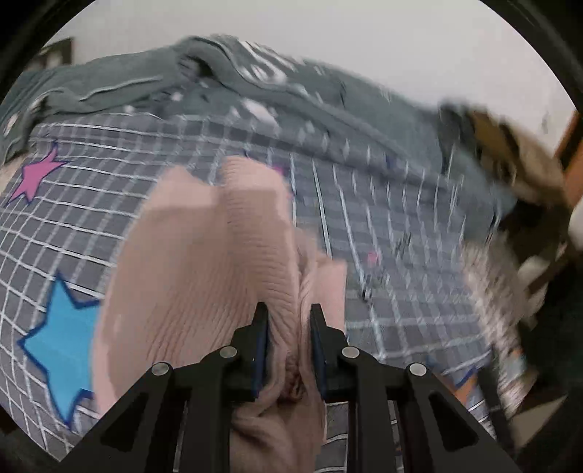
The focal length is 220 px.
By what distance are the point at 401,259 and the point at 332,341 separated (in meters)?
0.28

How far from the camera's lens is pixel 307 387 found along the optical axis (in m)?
0.09

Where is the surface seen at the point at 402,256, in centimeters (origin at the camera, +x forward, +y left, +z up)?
(32.7, -18.4, -0.6)

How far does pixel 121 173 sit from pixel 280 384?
1.196 ft

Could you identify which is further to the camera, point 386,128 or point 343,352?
point 386,128

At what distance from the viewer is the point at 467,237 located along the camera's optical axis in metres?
0.45

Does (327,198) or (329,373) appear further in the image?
(327,198)

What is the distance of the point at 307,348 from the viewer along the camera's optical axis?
0.340 feet

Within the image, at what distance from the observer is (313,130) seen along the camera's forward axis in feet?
1.20

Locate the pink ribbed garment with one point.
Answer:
[204, 277]

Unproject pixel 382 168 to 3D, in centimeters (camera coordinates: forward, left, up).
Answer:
(37.5, -17.7, 15.9)

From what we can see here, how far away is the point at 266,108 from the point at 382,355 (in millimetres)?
425

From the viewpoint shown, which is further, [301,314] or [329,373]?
[301,314]

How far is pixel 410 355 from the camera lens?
211 mm

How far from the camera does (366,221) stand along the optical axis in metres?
0.34

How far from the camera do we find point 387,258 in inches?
12.17

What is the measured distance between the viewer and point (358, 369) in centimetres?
6.9

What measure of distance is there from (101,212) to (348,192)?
0.39m
